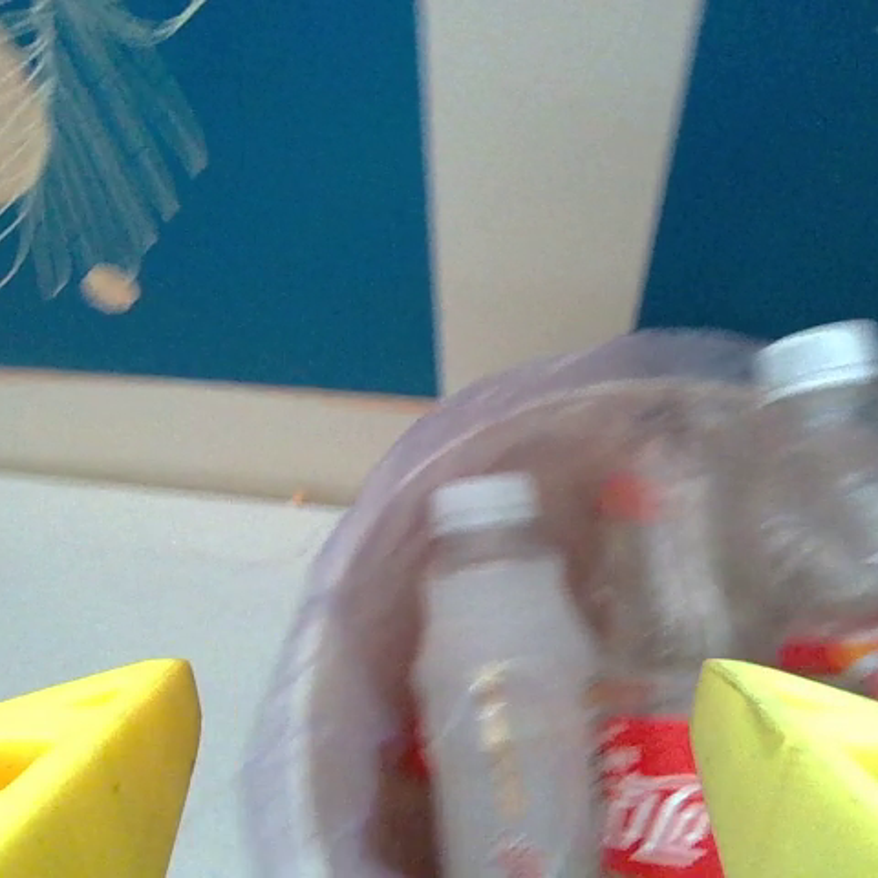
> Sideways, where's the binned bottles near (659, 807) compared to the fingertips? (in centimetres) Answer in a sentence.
For the fingers to line up with the binned bottles near (659, 807), the hand should shift 6 cm right.
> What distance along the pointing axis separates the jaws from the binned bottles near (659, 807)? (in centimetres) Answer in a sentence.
Projected onto the approach axis, the distance from the fingertips to the binned bottles near (659, 807) comes to 7 cm.
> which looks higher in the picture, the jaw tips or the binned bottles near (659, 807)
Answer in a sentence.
The jaw tips are higher in the picture.
